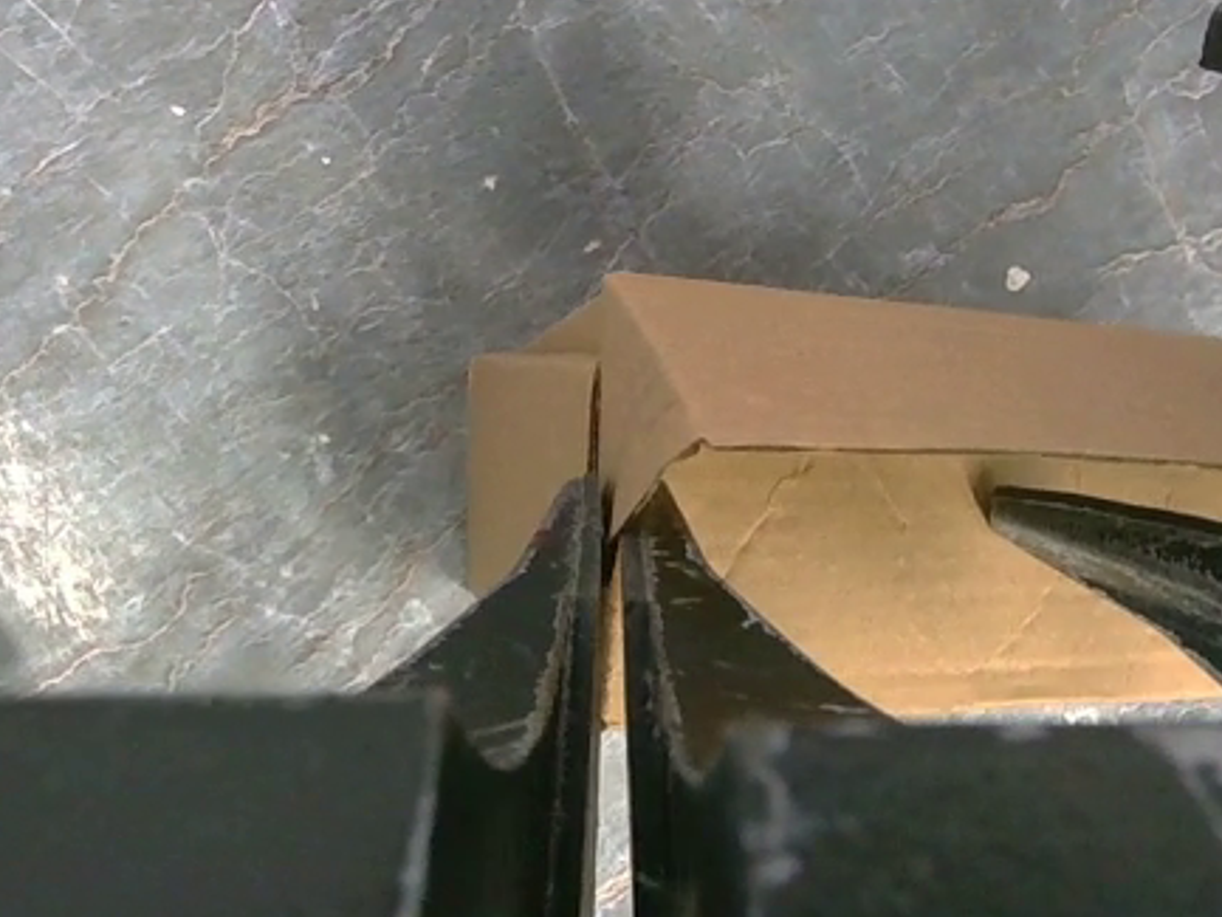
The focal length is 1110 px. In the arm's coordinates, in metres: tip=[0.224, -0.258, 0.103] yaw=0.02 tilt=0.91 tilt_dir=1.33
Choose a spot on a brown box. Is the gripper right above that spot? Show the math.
Brown box: at (828, 435)
Going straight down, the gripper lands at: (496, 465)
Offset right in the image ~ 0.013 m
Offset up in the image ~ 0.012 m
Image right, in the arm's axes = (cos(yaw), sin(yaw)) = (cos(0.02), sin(0.02)) = (1.000, 0.020)
Image up, in the arm's axes = (-sin(yaw), cos(yaw)) = (-0.020, 1.000)
Move = offset right * image right + offset up * image up = 0.013 * (1.000, 0.020) + 0.012 * (-0.020, 1.000) = (0.013, 0.012) m
Target = tip + move = (0.224, -0.258) + (0.013, 0.012) = (0.237, -0.246) m
Distance to move = sqrt(0.013**2 + 0.012**2) = 0.018 m
Lined up (within 0.02 m)? 0.018 < 0.02, so yes
